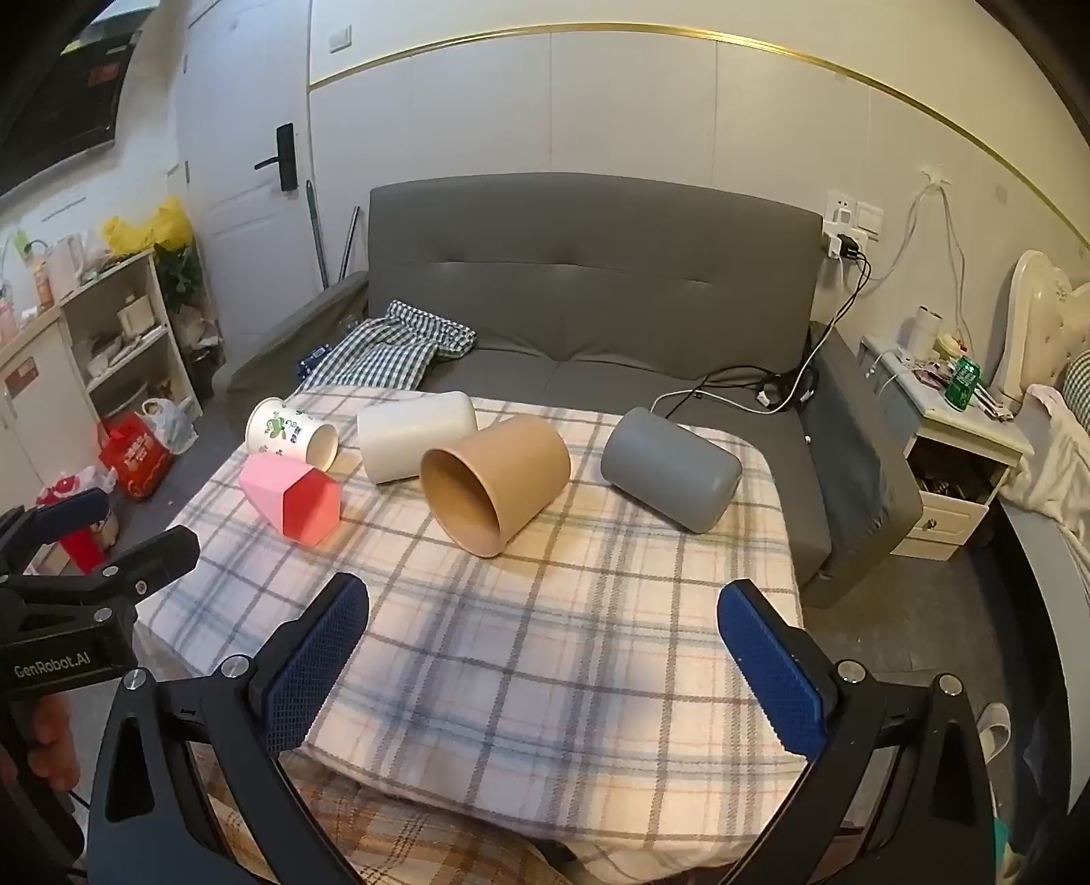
The width of the brown paper cup is 2.9 inches.
In this image, the depth of the brown paper cup is roughly 10.2 inches.
The distance from the camera to the plaid blanket at x=558, y=686 is 9.0 inches.
In the real world, the longest dimension of the brown paper cup is about 4.5 inches.
